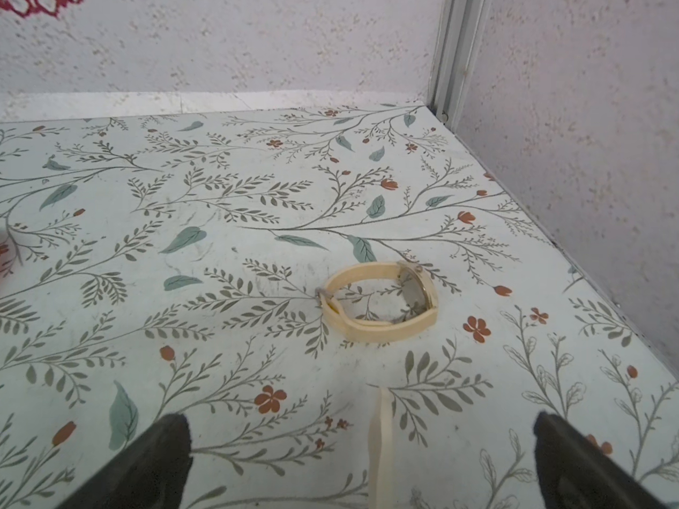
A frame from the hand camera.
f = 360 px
Going 20 cm along the direction the fingers point: short of the cream watch strap seen at (378, 301) still?
A. No
B. Yes
A.
Side of the cream watch strap seen at (378, 301) with respect to the end effector: left or right?
A. left
B. right
B.
